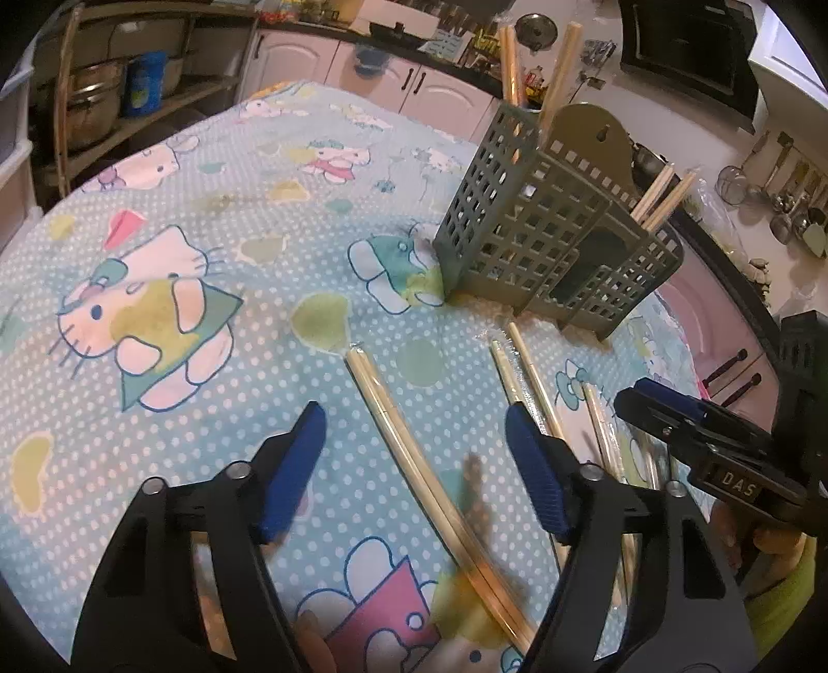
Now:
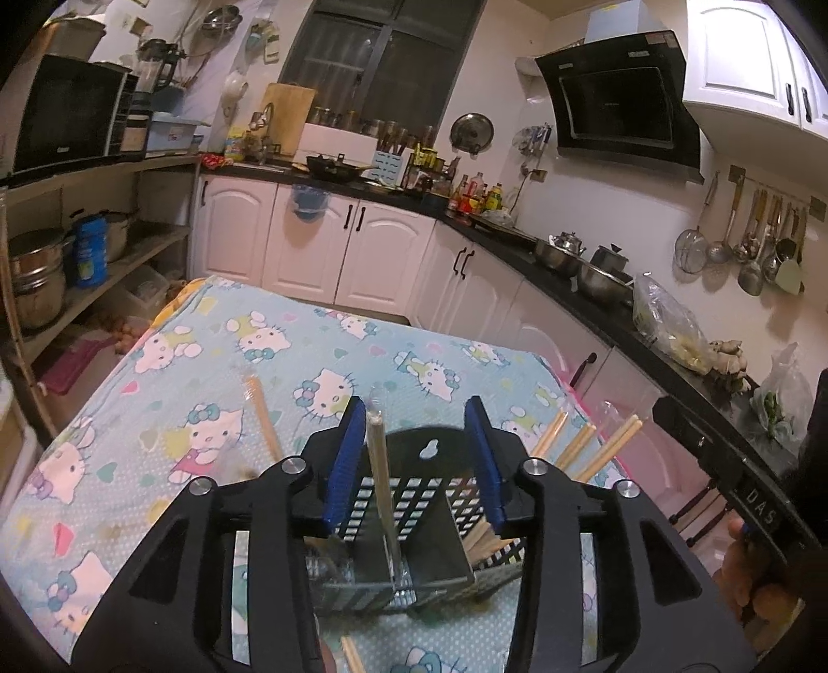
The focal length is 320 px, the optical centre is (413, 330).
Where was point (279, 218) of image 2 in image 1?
[337, 73]
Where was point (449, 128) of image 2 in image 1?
[513, 22]
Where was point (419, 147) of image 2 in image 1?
[481, 33]
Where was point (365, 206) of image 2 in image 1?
[426, 71]
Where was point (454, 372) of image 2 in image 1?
hidden
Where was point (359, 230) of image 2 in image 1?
[417, 92]
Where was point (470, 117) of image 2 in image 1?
[535, 17]
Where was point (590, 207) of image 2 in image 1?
[644, 121]
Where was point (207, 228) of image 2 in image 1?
[258, 79]
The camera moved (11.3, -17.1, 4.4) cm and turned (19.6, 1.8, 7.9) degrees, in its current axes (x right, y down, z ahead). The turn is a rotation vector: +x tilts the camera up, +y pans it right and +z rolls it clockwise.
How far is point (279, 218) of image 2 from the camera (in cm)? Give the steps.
In image 1: (337, 73)
Lens distortion: too large to triangulate
Depth by eye ≈ 138.3 cm
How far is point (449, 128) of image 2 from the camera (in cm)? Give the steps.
In image 1: (513, 22)
Lens distortion: too large to triangulate
Depth by eye ≈ 183.0 cm
